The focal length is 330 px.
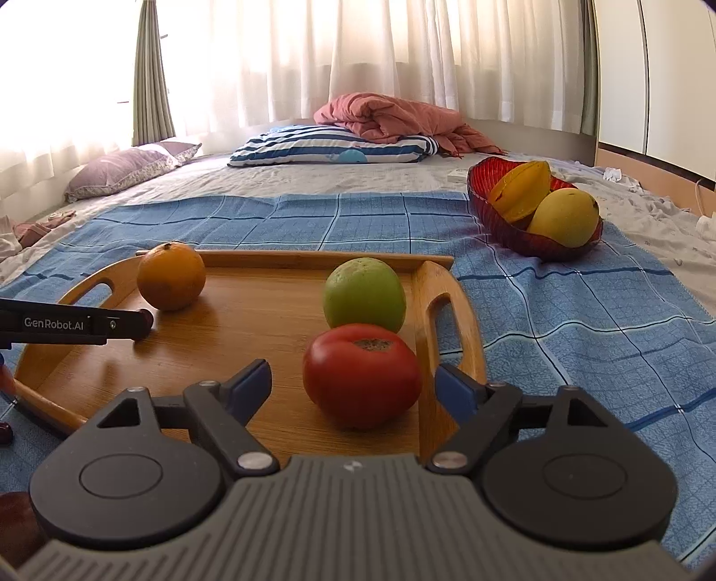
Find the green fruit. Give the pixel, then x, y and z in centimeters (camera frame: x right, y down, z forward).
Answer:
(365, 295), at (0.8, 0.7, 21.2)

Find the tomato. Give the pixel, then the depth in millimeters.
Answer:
(361,376), 159 millimeters

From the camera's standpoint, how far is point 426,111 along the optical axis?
110.2cm

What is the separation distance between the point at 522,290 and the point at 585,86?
5.608 ft

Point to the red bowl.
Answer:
(506, 224)

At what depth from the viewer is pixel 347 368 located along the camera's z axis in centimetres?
16.2

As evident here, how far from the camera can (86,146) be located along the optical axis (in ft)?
3.333

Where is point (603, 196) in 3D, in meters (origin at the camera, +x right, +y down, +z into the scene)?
(0.648, -0.227, 0.665)

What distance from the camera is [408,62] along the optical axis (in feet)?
4.312

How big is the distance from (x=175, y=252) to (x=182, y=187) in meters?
0.728

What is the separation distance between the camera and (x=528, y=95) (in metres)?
1.280

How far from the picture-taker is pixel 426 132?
105.7cm

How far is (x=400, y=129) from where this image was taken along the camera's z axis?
985mm

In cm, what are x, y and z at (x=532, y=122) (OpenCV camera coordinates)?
(88.9, -80.5, 134.1)

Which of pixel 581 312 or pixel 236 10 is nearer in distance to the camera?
pixel 581 312

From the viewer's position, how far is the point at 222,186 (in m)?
0.817

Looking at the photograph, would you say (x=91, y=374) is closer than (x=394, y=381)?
No

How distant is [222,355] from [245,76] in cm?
161.1

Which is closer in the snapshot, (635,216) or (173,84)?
(635,216)

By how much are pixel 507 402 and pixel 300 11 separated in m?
1.732
